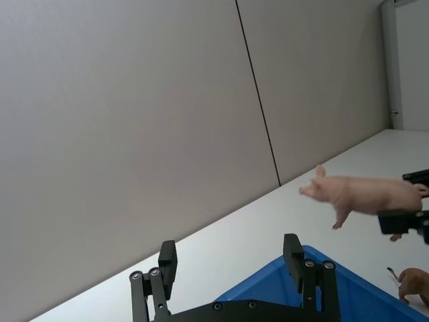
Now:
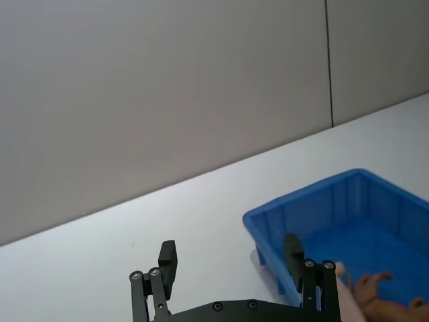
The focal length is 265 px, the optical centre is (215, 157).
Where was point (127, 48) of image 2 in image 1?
[55, 137]
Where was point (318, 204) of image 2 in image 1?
[268, 293]
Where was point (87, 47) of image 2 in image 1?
[8, 140]
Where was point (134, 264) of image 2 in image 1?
out of view
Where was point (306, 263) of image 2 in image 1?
on the gripper
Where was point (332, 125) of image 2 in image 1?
[280, 184]
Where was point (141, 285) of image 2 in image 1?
on the gripper
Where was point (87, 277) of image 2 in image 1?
out of view
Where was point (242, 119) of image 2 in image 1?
[189, 192]
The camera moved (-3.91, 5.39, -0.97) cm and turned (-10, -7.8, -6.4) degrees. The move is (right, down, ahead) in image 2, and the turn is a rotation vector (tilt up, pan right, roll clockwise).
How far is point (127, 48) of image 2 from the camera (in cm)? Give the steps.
Match in image 1: (55, 137)
Lens distortion: small
Without the rotation = (55, 137) rotated by (10, 7.8, 6.4) degrees = (102, 77)
Shift in y = 77 - 48 = 29 px
Pixels from centre = 77 - 157 = -80 px
Depth = (focal length * move down - pixels from centre * move ahead) / shift = (265 * 5.39 - (-80) * (-0.97)) / 29 = (1428.35 - 77.6) / 29 = 1350.75 / 29 = 46.6 cm
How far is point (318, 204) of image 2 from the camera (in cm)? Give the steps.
Match in image 1: (268, 293)
Lens distortion: small
Without the rotation = (268, 293) rotated by (10, 7.8, 6.4) degrees = (289, 249)
Shift in y = 249 - 204 = 45 px
Pixels from centre = 249 - 157 = 92 px
Depth = (focal length * move down - pixels from centre * move ahead) / shift = (265 * 5.39 - 92 * (-0.97)) / 45 = (1428.35 - (-89.24)) / 45 = 1517.59 / 45 = 33.7 cm
